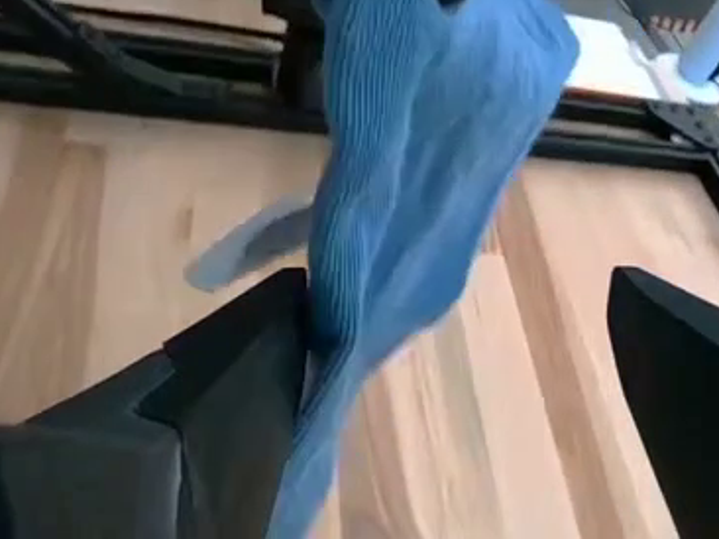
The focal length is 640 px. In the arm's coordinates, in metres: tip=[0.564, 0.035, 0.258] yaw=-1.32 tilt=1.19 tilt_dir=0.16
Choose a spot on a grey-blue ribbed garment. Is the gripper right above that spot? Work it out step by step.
Grey-blue ribbed garment: pixel (407, 126)
Spot straight below the gripper: below the picture
Gap right in the picture ≈ -0.016 m
Gap up in the picture ≈ 0.006 m
Picture right, in the arm's axes = (cos(yaw), sin(yaw)) = (cos(-1.32), sin(-1.32)) = (0.248, -0.969)
Picture up, in the arm's axes = (-sin(yaw), cos(yaw)) = (0.969, 0.248)
Move = gap right * picture right + gap up * picture up = -0.016 * (0.248, -0.969) + 0.006 * (0.969, 0.248) = (0.002, 0.017) m
Goal = tip + move = (0.564, 0.035) + (0.002, 0.017) = (0.566, 0.052) m
Distance to move = sqrt(0.002^2 + 0.017^2) = 0.017 m
Lined up (within 0.02 m)? 0.017 < 0.02, so yes
